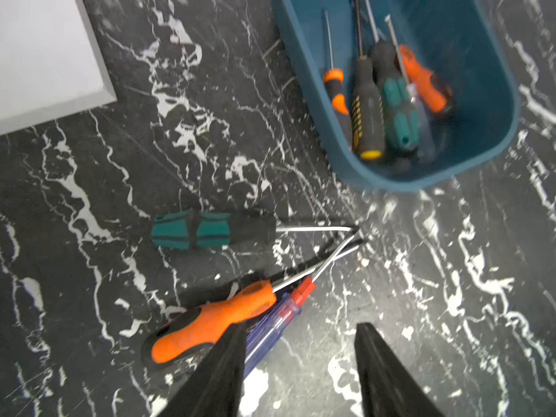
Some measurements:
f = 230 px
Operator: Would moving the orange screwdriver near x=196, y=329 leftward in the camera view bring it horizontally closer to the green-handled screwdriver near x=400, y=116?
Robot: no
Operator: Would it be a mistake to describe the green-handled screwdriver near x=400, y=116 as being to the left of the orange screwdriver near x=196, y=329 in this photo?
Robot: yes
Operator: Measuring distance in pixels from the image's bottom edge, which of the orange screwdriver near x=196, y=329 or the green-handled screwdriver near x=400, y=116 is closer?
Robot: the orange screwdriver
